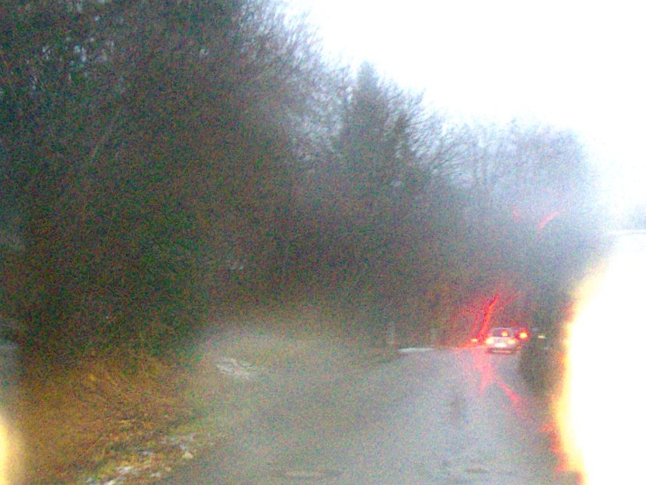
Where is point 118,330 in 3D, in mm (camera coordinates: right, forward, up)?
(-3499, 21441, -1457)

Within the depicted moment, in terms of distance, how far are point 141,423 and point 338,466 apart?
610 cm

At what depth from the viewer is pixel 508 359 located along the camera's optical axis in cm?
6845

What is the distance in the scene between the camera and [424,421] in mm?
19048

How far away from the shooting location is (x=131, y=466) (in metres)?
13.0

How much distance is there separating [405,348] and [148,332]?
171 feet

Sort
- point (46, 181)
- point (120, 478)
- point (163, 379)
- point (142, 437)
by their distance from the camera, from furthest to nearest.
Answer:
1. point (163, 379)
2. point (142, 437)
3. point (46, 181)
4. point (120, 478)

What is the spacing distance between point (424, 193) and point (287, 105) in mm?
37817

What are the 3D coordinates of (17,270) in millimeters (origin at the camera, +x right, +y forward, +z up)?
(-3601, 14895, -328)

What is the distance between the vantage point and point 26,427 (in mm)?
15285

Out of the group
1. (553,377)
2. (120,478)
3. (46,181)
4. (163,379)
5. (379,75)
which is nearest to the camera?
(120,478)

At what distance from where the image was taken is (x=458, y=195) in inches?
1825

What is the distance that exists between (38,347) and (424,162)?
3430 centimetres

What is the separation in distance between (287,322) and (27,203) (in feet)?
82.1

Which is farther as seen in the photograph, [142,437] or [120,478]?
[142,437]

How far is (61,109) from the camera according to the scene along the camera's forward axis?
14194 mm

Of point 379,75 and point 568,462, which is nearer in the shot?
point 568,462

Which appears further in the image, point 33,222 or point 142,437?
point 142,437

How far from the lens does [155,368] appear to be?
22.6m

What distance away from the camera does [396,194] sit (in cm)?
4513

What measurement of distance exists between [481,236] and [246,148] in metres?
27.0

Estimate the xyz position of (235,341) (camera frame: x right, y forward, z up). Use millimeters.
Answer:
(-2113, 29919, -2283)

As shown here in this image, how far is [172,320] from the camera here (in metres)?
23.1
